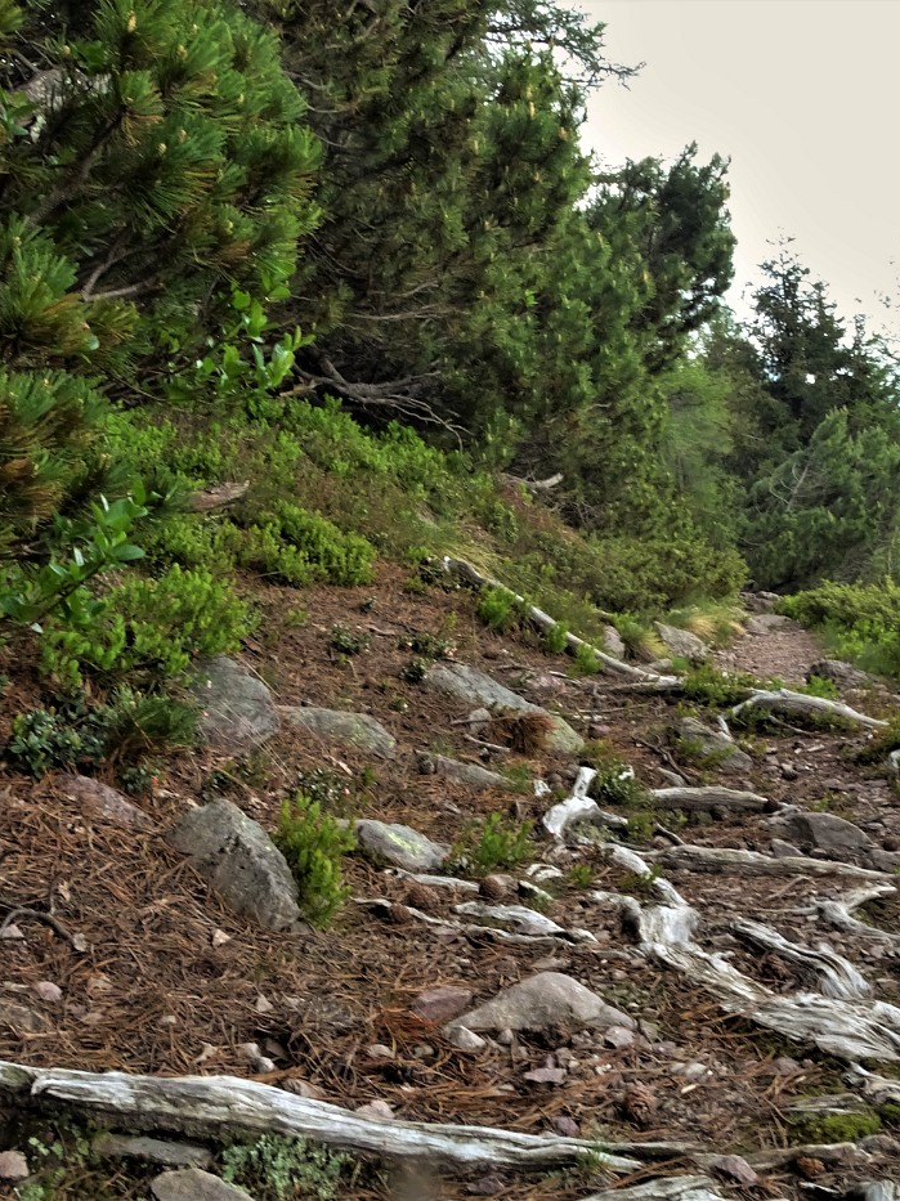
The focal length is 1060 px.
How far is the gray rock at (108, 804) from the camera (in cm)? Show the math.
Endpoints: (56, 779), (148, 824)
Physical size ≈ 42.0 cm
Size in pixels = √((148 - 56)² + (824 - 779)²) = 102 px
Distance from the camera = focal length · physical size / size in pixels = 1060 · 42.0 / 102 = 436.5 cm
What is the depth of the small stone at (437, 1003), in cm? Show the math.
Endpoints: (410, 1006), (472, 999)
Physical size ≈ 21.5 cm
Size in pixels = √((472 - 410)² + (1006 - 999)²) = 62 px
Distance from the camera = focal length · physical size / size in pixels = 1060 · 21.5 / 62 = 367.6 cm
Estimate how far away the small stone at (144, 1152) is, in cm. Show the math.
Endpoints: (91, 1141), (213, 1160)
Physical size ≈ 31.8 cm
Size in pixels = √((213 - 91)² + (1160 - 1141)²) = 123 px
Distance from the camera = focal length · physical size / size in pixels = 1060 · 31.8 / 123 = 274.0 cm
